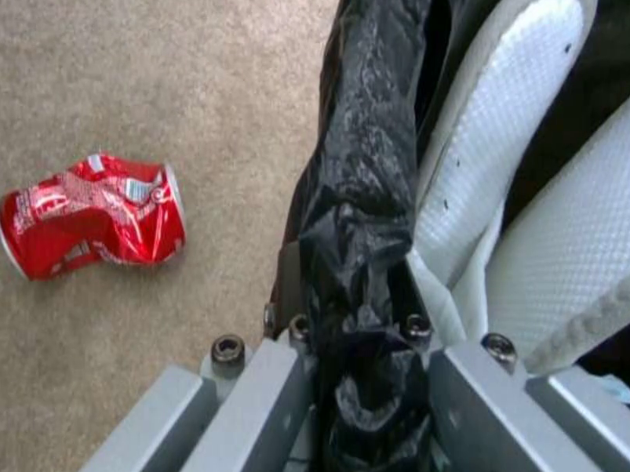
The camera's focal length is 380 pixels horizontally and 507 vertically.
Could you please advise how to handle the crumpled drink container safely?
Grip it gently around the middle and watch for any sharp edges in the bent metal.

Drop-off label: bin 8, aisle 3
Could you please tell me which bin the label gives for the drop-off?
Bin 8

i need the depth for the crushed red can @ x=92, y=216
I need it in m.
About 0.283 m

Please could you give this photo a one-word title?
Cleanup

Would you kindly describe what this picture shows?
A gripper holds part of a black plastic bag beside white textured material, with a crushed red can lying on a beige speckled surface.

